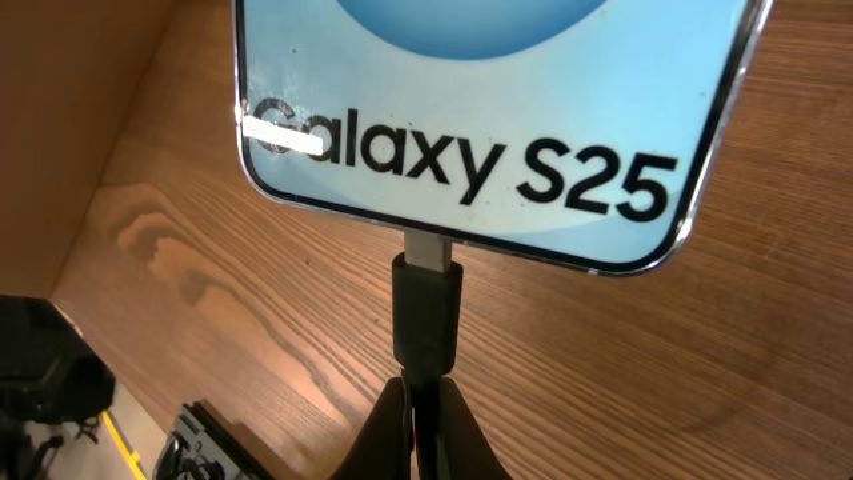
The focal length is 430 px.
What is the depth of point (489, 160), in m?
0.062
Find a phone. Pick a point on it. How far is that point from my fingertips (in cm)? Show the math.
Where the fingertips would meet: at (421, 397), depth ≈ 9.5 cm
Phone: at (501, 124), depth ≈ 6.0 cm
Forward = object depth - fingertip depth = 6.0 - 9.5 = -3.5 cm
Right of the fingertips ≈ 1.1 cm
Down from the fingertips ≈ -5.1 cm
Distance = √(forward² + right² + down²) = √((-3.5)² + 1.1² + (-5.1)²) = 6.3 cm
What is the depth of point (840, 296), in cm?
25.2
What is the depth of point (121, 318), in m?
0.578
